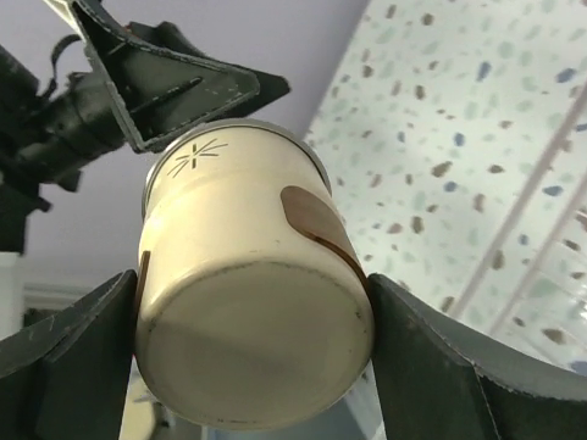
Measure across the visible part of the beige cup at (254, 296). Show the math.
Actual size: about 10.3 cm
Endpoints: (254, 121), (254, 429)
Size in the image = 429 - 121 = 308 px
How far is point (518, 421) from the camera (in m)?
0.060
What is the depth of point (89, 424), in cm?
10.2
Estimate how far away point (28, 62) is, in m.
0.620
